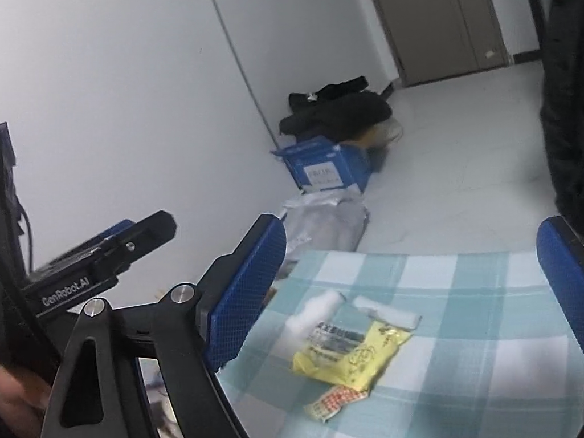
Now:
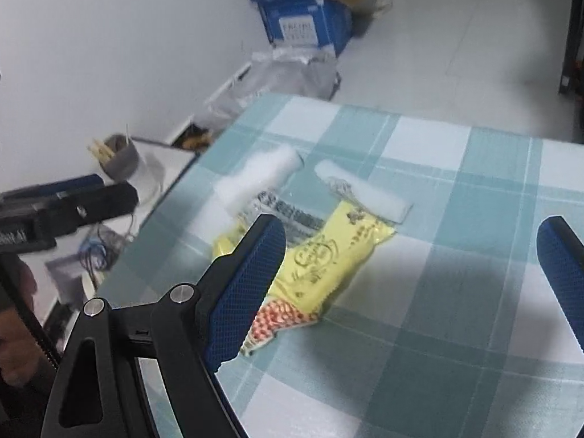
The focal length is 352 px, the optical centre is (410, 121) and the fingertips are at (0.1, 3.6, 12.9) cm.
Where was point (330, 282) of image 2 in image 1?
[372, 370]
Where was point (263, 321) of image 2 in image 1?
[332, 400]
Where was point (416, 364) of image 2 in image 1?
[433, 412]
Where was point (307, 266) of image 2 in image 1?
[357, 364]
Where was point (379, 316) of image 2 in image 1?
[405, 387]
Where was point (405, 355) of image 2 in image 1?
[425, 407]
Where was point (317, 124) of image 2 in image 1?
[350, 270]
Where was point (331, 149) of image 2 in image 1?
[363, 287]
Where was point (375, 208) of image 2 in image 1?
[396, 322]
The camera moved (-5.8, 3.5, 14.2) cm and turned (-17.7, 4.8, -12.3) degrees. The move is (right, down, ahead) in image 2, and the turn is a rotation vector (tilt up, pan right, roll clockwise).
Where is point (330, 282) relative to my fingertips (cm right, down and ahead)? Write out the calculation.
Match in image 1: (372, 370)
Lens distortion: too large to triangulate
Depth by eye ≈ 20.5 cm
Right of the camera ≈ -5.1 cm
Down from the camera ≈ 10.4 cm
From the fingertips = (right, down, depth) - fingertips = (-5.1, 10.4, 20.5) - (0.1, 3.6, 12.9) = (-5.2, 6.8, 7.6) cm
Would closing now pinch that exact spot? no
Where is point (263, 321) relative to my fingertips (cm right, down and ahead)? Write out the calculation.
Match in image 1: (332, 400)
Lens distortion: too large to triangulate
Depth by eye ≈ 19.8 cm
Right of the camera ≈ -10.1 cm
Down from the camera ≈ 13.8 cm
From the fingertips = (right, down, depth) - fingertips = (-10.1, 13.8, 19.8) - (0.1, 3.6, 12.9) = (-10.2, 10.2, 6.9) cm
Would closing now pinch that exact spot? no
